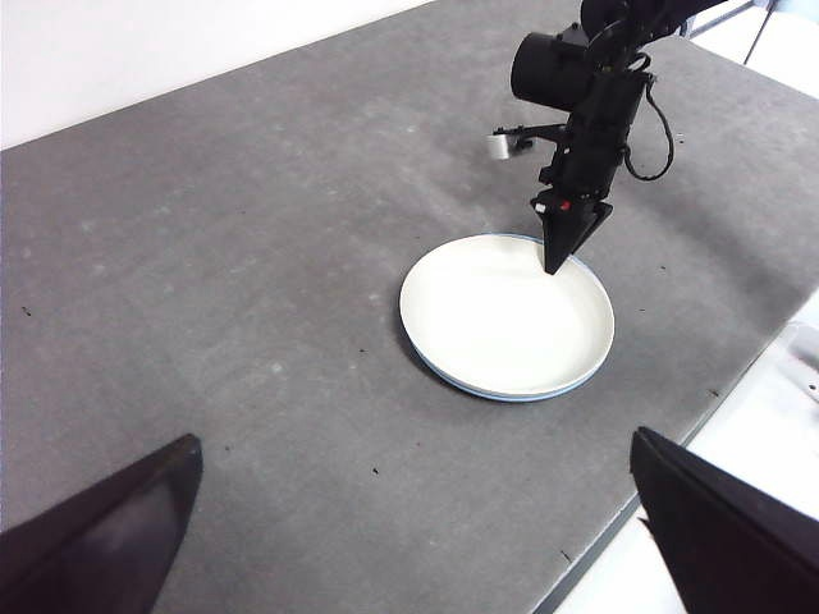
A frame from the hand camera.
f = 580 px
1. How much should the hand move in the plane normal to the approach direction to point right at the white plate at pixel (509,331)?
Right by 0.086 m, then down by 0.148 m
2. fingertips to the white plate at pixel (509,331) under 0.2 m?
No
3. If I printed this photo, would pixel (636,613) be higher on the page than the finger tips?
No
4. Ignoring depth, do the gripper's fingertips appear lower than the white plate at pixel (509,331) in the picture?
Yes
